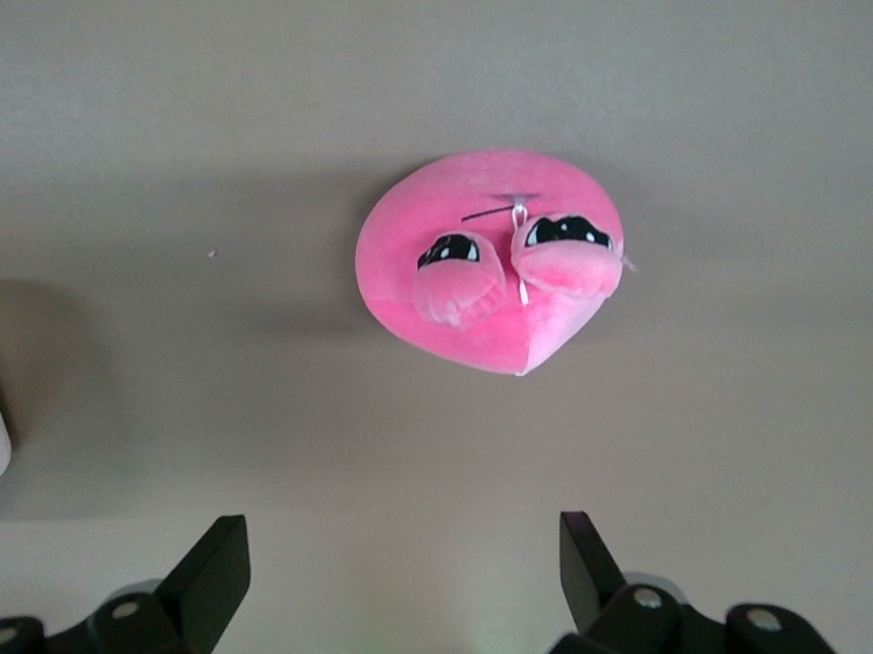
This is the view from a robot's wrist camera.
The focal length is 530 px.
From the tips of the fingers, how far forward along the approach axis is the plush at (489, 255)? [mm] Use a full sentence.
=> Along the tool axis, the plush at (489, 255) sits beyond the tool tip by 113 mm.
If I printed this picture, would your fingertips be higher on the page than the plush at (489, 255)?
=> No.
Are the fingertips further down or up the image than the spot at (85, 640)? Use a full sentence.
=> The fingertips are further up in the image.
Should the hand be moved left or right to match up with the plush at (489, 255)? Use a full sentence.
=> To grasp the plush at (489, 255), the jaws have to slide right.
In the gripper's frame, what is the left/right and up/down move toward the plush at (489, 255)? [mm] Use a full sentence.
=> The gripper should go 37 mm to the right and 84 mm up.
